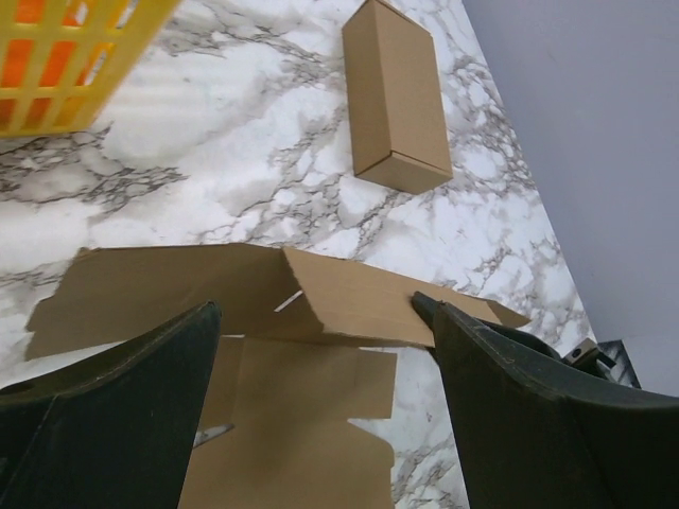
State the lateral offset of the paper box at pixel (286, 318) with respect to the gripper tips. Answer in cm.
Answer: 3.0 left
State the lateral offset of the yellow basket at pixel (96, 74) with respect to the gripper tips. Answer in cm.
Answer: 11.4 left
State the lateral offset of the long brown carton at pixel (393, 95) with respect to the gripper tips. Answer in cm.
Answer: 5.5 right
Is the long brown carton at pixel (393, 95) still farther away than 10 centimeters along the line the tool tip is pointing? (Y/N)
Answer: Y
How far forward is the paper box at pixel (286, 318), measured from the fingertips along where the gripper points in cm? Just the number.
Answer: 6.3
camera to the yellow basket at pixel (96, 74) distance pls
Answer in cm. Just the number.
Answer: 20.2
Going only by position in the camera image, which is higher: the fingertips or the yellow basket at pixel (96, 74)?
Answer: the yellow basket at pixel (96, 74)
